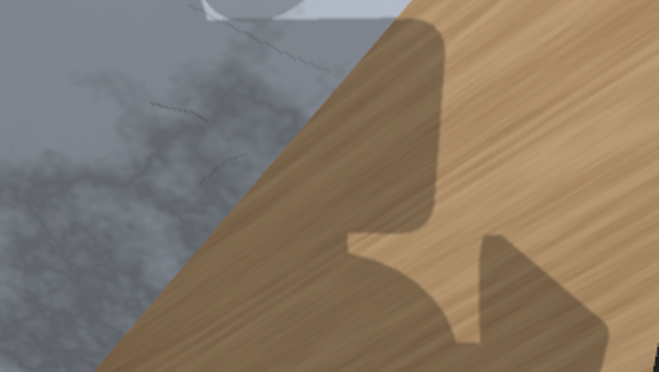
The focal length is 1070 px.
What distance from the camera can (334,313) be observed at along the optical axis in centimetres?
27.9

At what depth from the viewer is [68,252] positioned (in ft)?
0.892

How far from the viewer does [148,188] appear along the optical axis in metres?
0.257

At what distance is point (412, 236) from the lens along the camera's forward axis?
0.858 ft

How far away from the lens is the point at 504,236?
25.9 cm

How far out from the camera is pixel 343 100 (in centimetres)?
24.1

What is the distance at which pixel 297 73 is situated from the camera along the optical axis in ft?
0.771

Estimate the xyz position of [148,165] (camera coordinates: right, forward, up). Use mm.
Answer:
(-43, 253, 5)

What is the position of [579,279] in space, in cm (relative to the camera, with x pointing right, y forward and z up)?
(6.0, 26.4, -2.2)

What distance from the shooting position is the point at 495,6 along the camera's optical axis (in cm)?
22.4

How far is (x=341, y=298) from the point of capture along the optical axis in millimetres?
275
